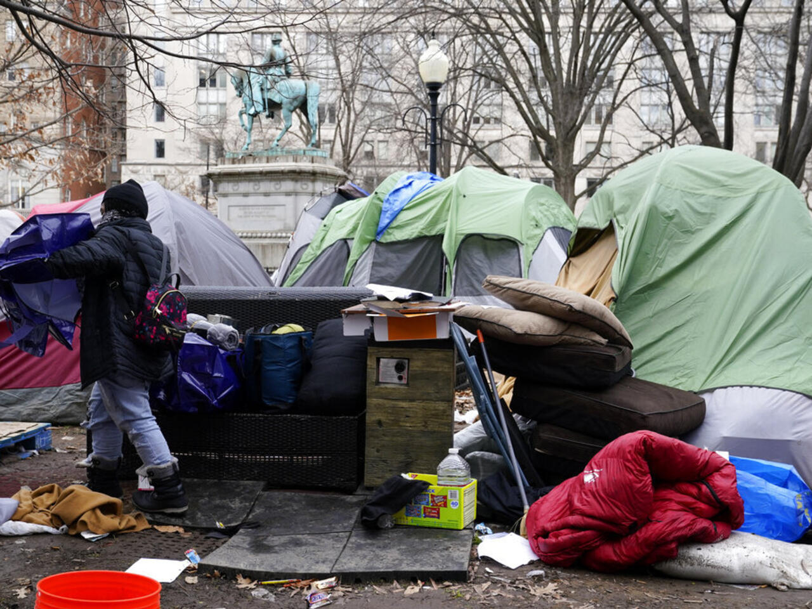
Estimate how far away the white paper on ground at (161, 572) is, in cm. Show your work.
Edges: (126, 569), (183, 571)
Real span ≈ 28.6 cm
Apparent span = √((183 − 126)² + (571 − 569)²) = 57 px
Focal length ≈ 840 px
Depth = focal length × real span / apparent span = 840 × 28.6 / 57 = 421.5 cm
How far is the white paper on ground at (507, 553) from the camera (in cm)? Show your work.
Edges: (480, 538), (536, 560)
Real span ≈ 32.5 cm
Apparent span = √((536 − 480)² + (560 − 538)²) = 60 px
Depth = focal length × real span / apparent span = 840 × 32.5 / 60 = 455.0 cm
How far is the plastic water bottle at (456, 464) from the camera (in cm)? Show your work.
Edges: (454, 447), (454, 486)
Real span ≈ 22.3 cm
Apparent span = 486 − 447 = 39 px
Depth = focal length × real span / apparent span = 840 × 22.3 / 39 = 480.3 cm
